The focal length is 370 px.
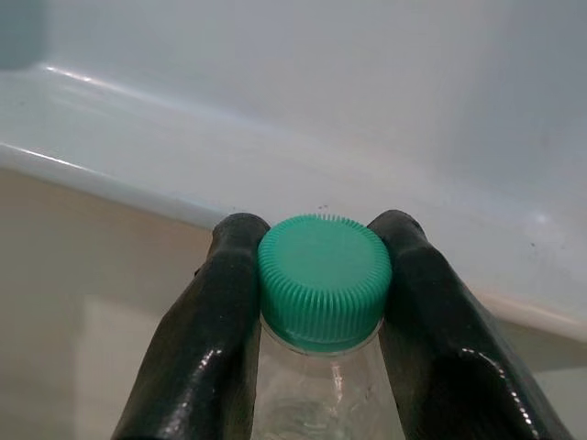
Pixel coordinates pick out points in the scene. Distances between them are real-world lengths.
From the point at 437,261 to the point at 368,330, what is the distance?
0.067 feet

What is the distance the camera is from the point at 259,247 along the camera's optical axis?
84mm

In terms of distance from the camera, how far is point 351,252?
81 millimetres

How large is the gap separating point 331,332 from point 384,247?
2.3 cm

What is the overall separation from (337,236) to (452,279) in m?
0.026

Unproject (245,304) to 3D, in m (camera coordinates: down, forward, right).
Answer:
(0.016, 0.066, -0.009)

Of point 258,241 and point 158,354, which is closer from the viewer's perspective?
point 158,354

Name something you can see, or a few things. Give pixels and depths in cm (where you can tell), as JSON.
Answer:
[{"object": "pale shelf ledge", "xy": [138, 174]}, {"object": "clear bottle", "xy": [316, 395]}, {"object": "green cap", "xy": [325, 280], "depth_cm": 7.5}]

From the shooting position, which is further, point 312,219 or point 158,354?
point 312,219

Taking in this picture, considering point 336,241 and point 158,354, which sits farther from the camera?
point 336,241

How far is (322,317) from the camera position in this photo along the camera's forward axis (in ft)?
0.240

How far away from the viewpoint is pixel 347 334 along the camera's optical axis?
7.6 centimetres

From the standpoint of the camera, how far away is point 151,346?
0.062 metres

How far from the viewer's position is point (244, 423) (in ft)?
0.220

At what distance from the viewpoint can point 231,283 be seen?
0.068m

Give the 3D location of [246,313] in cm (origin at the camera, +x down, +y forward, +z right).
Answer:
(1.7, 6.5, -0.8)

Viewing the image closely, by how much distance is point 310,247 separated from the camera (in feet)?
0.268
